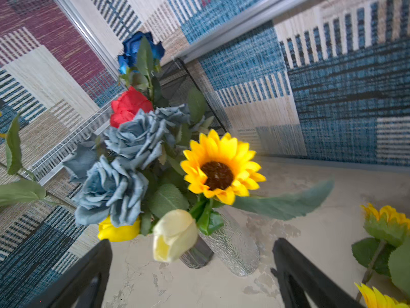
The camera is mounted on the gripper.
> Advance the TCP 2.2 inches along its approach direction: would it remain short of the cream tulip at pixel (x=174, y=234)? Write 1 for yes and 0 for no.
0
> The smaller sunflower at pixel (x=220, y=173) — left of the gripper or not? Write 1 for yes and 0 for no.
0
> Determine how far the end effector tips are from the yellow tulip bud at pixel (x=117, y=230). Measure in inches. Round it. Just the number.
5
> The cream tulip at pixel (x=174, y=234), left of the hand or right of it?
left
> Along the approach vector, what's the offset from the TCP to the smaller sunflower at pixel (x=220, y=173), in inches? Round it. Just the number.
3
